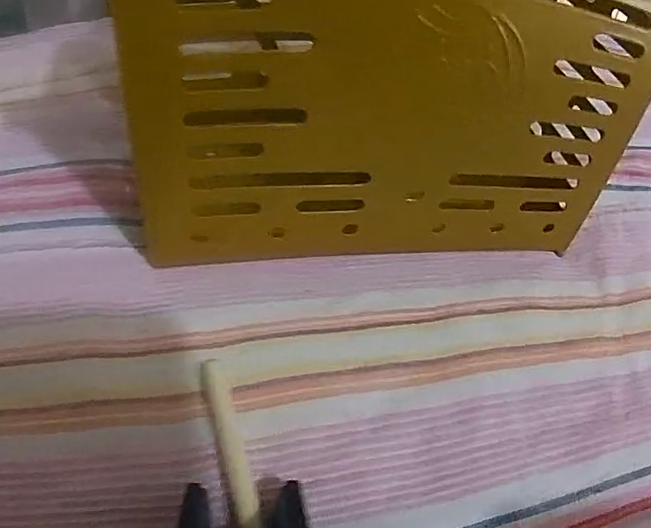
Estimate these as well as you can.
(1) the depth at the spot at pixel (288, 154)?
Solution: Its depth is about 141 millimeters.
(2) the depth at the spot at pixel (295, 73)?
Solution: Its depth is about 122 millimeters.
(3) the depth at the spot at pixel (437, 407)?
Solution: Its depth is about 139 millimeters.
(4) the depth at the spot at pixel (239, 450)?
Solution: Its depth is about 124 millimeters.
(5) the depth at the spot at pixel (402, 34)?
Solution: Its depth is about 119 millimeters.
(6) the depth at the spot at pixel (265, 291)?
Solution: Its depth is about 159 millimeters.
